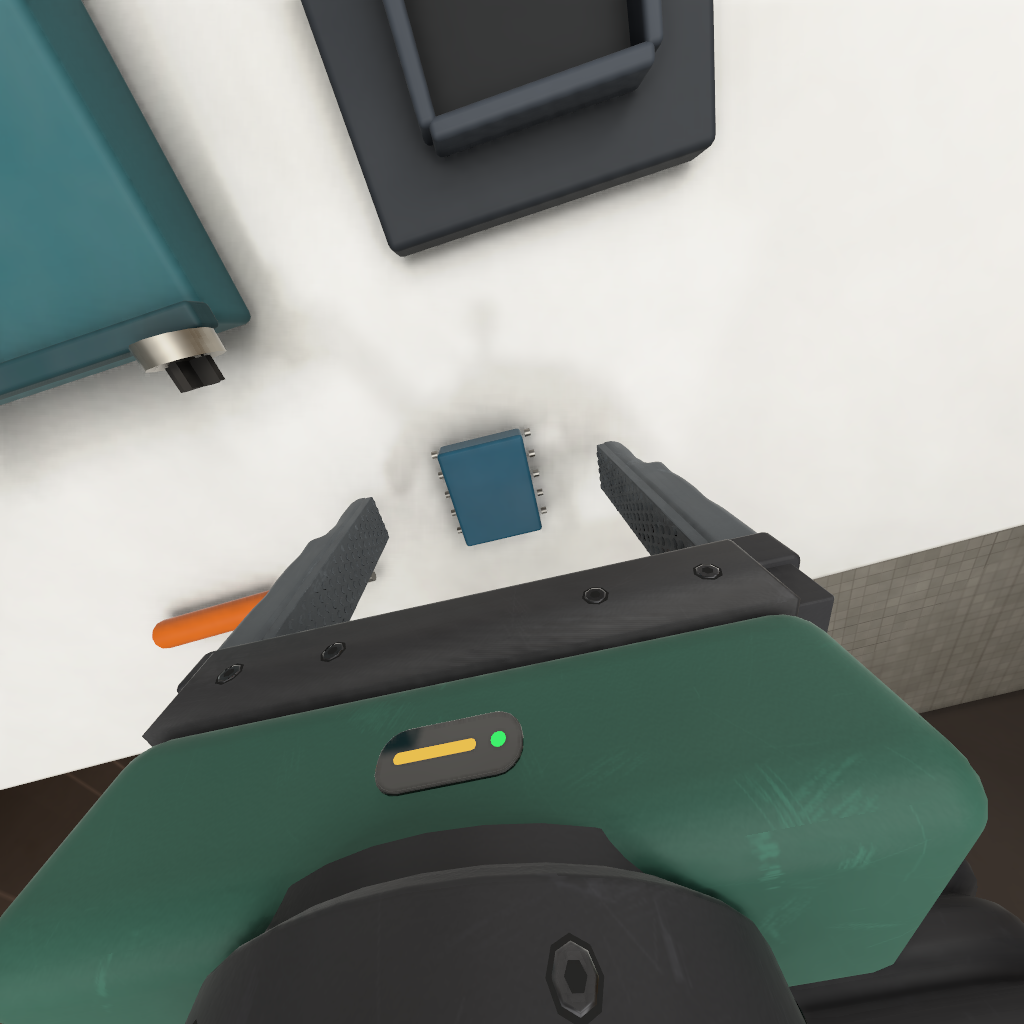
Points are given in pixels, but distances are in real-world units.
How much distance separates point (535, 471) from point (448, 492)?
0.165ft

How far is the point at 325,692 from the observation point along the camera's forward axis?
62mm

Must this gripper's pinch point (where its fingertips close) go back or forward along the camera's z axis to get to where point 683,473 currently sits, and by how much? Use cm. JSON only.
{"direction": "forward", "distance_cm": 3.3}

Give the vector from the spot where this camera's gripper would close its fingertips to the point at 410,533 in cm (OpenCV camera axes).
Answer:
(-4.9, 2.3, 3.8)

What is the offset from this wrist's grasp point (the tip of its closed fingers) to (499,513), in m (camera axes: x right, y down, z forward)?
(0.005, 0.010, 0.016)

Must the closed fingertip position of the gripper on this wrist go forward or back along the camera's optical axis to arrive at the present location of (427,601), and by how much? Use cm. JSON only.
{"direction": "forward", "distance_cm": 6.2}

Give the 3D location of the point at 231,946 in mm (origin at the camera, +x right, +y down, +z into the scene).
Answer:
(-28, 44, 38)

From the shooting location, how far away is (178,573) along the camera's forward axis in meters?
0.224

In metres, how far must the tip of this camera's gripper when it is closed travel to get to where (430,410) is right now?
0.053

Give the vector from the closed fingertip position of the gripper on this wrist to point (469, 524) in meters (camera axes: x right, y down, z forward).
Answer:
(-0.012, 0.016, 0.018)

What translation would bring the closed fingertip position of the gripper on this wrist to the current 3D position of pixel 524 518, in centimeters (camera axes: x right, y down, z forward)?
(1.8, 1.3, 1.8)

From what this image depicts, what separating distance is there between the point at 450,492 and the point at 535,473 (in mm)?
48

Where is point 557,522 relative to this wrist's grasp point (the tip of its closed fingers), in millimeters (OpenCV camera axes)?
(39, 16, 42)

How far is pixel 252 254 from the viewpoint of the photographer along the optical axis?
6.20 inches

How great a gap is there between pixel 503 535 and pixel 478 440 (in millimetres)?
54

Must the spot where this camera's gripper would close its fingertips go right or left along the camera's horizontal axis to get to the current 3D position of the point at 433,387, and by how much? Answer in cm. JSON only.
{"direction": "left", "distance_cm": 2.8}

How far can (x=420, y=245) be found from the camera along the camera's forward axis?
0.489 ft

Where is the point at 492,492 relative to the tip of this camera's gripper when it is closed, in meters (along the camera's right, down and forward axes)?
(0.001, -0.001, 0.010)

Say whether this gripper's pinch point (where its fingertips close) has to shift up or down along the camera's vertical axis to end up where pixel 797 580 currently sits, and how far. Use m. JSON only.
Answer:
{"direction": "down", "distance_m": 0.024}

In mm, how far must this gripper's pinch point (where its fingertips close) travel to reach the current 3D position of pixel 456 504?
22
